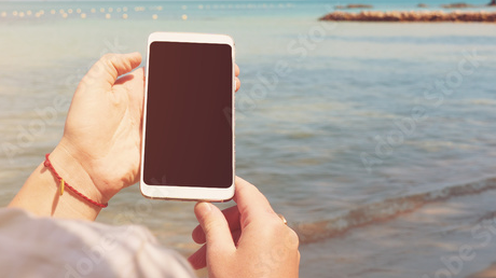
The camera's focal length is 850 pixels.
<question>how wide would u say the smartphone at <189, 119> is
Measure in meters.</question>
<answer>Around 0.078m.</answer>
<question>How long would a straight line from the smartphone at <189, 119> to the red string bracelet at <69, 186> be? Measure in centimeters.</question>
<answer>Around 11.7cm.</answer>
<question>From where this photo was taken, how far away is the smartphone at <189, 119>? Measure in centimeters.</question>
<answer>Around 72.9cm.</answer>
